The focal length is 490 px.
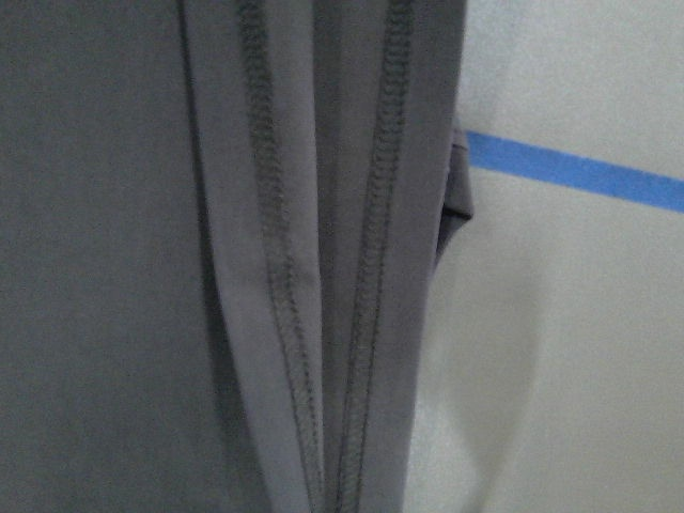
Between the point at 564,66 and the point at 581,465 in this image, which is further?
the point at 581,465

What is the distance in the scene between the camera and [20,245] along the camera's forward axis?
0.13 m

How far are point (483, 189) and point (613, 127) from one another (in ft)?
0.15

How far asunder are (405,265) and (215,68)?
0.240 ft

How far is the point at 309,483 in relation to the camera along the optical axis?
0.14 metres

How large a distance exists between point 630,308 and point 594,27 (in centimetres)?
8.9

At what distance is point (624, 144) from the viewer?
0.15 metres

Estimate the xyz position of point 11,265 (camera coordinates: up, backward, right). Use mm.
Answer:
(-3, -133, -89)

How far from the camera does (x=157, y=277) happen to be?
0.14m

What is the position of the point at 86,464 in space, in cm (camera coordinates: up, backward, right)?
(-6.1, -14.4, -7.5)

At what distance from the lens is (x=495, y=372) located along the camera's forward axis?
0.522ft

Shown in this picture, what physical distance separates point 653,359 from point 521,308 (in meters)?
0.05

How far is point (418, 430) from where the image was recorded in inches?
6.26

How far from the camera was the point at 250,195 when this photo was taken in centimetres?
13.0

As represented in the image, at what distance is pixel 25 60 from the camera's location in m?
0.13

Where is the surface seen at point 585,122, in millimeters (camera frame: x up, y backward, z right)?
(40, -150, 74)

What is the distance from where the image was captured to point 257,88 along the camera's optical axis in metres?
0.13

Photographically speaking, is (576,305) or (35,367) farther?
(576,305)

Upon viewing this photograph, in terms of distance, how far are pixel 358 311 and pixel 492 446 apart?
0.07m

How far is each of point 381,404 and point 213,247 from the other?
67 mm

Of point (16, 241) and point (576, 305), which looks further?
point (576, 305)
